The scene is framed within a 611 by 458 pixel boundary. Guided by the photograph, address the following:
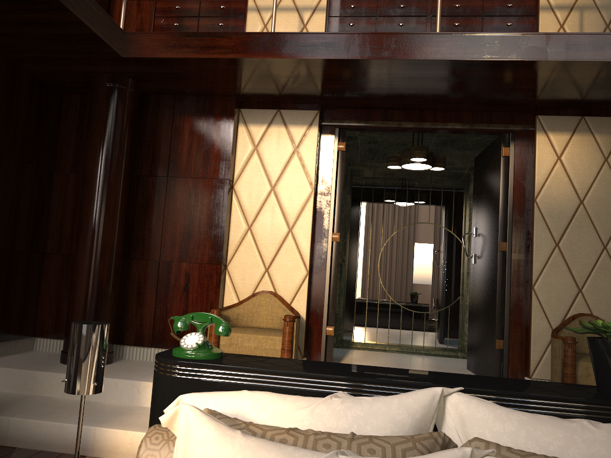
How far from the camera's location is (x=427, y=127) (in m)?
3.82

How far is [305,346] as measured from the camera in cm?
371

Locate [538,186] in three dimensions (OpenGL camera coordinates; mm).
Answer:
(1570, 283, -3565)

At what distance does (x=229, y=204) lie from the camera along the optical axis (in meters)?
3.80

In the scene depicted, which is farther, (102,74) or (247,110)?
(247,110)

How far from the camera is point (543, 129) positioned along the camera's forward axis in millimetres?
3610

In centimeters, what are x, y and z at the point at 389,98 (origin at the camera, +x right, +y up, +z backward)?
(58, 90, -365)

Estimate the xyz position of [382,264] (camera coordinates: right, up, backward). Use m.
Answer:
(0.81, -0.37, -5.54)

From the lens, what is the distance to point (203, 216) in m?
3.75

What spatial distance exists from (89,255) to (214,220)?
2.78 feet

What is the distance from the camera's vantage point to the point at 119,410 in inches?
114

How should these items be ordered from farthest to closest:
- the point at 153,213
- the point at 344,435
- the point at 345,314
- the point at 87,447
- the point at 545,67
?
the point at 345,314, the point at 153,213, the point at 545,67, the point at 87,447, the point at 344,435

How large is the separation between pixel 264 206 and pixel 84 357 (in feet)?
8.21

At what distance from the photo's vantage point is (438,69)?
123 inches

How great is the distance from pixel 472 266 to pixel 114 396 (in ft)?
9.53

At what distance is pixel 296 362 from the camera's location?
5.28ft

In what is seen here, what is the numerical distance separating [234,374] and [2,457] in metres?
1.71

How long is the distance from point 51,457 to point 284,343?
1.33 metres

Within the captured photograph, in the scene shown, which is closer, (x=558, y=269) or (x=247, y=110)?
(x=558, y=269)

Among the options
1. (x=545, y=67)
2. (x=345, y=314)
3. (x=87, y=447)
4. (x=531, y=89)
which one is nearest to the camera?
(x=87, y=447)

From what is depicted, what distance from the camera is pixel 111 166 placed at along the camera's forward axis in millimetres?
3515

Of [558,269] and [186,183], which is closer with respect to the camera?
[558,269]

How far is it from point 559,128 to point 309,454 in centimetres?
341
